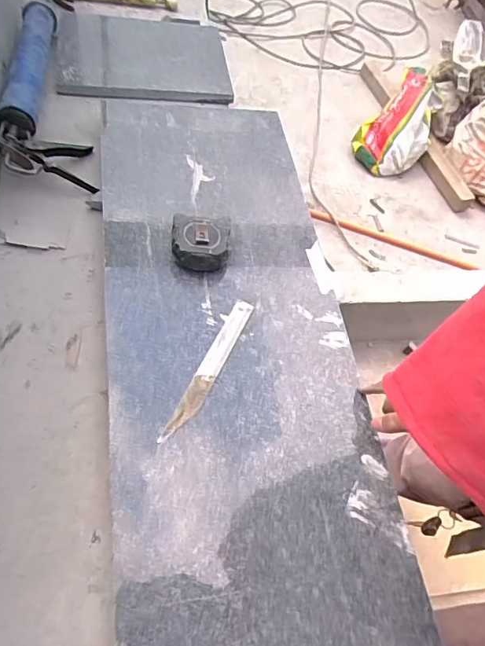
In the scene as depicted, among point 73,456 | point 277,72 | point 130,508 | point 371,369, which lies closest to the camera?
point 130,508

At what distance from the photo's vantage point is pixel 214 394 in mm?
600

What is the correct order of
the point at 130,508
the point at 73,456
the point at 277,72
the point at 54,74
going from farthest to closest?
1. the point at 277,72
2. the point at 54,74
3. the point at 73,456
4. the point at 130,508

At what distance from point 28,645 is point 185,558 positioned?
0.17 meters

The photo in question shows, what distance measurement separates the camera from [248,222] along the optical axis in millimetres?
768

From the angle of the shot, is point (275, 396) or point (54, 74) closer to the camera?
point (275, 396)

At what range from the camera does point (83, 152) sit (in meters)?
0.84

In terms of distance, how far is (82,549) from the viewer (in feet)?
1.67

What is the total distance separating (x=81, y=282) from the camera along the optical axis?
69.9cm

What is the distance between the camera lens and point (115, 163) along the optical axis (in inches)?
31.01

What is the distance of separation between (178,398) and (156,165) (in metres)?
0.42

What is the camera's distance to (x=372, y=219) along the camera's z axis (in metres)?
1.78

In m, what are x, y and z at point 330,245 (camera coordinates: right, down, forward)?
(0.300, -0.263, 1.668)

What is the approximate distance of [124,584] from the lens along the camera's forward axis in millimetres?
465

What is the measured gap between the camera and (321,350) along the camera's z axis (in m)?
0.66

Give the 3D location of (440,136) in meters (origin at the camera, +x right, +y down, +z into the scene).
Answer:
(0.840, -0.791, 2.106)

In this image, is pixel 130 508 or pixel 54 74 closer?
pixel 130 508

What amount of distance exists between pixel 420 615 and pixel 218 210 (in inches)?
23.54

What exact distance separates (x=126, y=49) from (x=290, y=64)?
1.52m

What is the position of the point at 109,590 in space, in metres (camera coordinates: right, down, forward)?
(-0.135, 0.271, 0.477)

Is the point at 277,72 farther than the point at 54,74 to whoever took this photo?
Yes

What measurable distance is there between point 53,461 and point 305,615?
1.063ft

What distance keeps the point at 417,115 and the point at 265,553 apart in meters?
1.90
